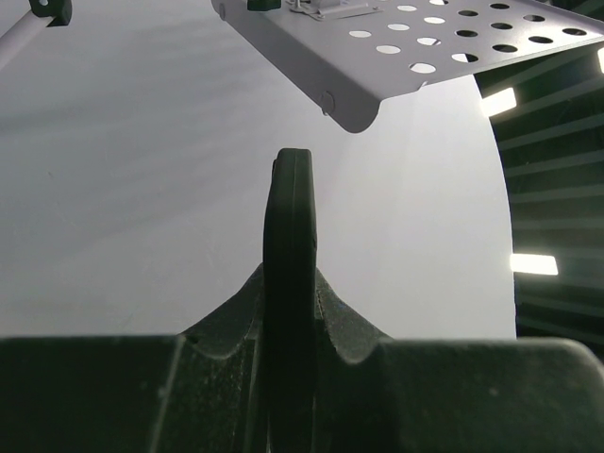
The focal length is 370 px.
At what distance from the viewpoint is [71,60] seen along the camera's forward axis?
22.31 inches

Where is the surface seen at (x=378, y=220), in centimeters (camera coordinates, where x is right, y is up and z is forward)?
(15.5, 1.7, 68.5)

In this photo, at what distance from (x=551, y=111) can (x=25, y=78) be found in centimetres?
234.1

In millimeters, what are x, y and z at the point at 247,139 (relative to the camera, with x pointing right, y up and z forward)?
(-81, 155, 634)

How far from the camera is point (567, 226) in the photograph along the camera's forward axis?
79.97 inches

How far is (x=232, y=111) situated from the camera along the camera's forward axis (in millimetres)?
632

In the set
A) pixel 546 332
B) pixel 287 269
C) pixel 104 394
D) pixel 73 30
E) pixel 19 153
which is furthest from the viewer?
pixel 546 332

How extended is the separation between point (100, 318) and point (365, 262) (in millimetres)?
448

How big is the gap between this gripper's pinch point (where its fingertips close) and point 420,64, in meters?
0.223

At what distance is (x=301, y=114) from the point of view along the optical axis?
65.9 cm

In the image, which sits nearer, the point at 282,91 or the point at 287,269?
the point at 287,269

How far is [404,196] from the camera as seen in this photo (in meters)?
0.702

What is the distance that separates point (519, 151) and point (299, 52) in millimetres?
2338

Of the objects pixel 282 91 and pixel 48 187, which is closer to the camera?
pixel 48 187

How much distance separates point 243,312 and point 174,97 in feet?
1.960

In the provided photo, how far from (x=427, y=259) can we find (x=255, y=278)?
25.91 inches

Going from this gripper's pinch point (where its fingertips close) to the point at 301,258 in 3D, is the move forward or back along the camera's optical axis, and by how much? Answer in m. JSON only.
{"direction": "back", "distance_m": 0.055}

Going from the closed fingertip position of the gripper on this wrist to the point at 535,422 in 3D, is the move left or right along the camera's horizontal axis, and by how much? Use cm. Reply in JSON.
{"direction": "right", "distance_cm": 2.1}

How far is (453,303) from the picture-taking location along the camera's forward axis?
2.466 ft

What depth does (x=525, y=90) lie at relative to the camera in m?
2.128

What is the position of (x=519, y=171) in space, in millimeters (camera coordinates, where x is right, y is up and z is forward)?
(1368, 355, 2230)

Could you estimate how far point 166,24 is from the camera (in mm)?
615

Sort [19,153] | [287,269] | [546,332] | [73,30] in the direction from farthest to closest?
1. [546,332]
2. [73,30]
3. [19,153]
4. [287,269]

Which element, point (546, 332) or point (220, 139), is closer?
point (220, 139)

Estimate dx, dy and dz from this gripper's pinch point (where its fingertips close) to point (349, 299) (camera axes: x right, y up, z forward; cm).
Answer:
(10.1, -10.9, 52.4)

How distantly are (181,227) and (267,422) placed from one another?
1.738 ft

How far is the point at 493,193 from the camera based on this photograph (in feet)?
2.511
